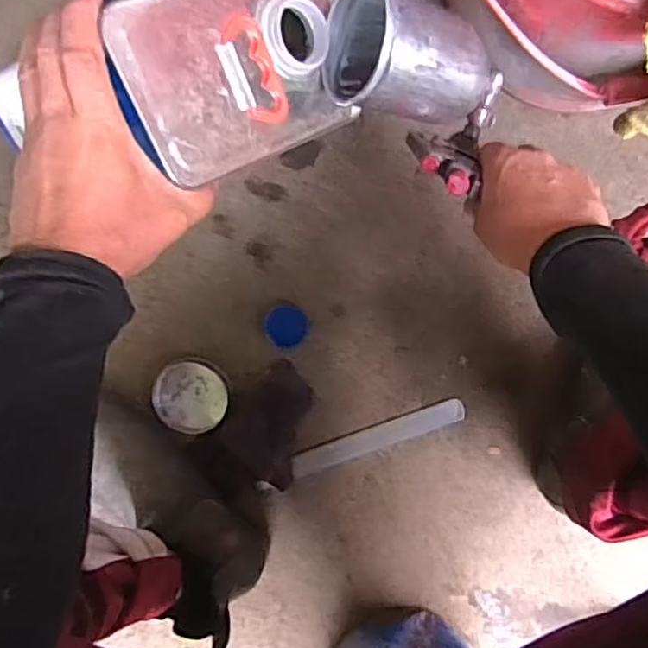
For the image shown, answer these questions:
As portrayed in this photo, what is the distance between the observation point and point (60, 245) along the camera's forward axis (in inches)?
14.61

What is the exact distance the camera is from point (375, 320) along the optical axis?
25.95 inches

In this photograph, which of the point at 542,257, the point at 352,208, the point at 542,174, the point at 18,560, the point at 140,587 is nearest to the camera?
the point at 18,560

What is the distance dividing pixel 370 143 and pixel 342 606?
1.650 feet

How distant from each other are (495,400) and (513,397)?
0.064ft

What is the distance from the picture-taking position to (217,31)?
409 millimetres

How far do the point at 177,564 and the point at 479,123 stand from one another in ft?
1.446

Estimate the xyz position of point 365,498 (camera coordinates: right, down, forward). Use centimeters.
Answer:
(5.1, 19.3, 67.5)

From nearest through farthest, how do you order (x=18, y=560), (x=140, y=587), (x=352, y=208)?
1. (x=18, y=560)
2. (x=140, y=587)
3. (x=352, y=208)

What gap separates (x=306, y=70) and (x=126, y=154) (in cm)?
14.4

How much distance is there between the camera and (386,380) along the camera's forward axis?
66.5 cm

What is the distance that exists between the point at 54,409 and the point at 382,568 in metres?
0.459

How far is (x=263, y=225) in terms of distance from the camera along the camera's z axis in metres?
0.671

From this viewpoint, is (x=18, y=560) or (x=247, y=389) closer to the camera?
(x=18, y=560)

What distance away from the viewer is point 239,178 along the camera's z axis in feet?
2.184

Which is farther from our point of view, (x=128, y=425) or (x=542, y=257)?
(x=128, y=425)

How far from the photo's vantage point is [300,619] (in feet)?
2.298

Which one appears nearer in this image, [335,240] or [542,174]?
[542,174]

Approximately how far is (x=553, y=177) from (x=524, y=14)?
0.146 m

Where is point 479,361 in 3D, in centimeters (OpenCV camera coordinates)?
(17.1, 4.1, 64.6)

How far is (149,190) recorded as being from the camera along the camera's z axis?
38.9 cm

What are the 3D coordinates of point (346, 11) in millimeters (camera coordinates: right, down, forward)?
(21, -214, 446)

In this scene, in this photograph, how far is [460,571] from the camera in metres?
0.669
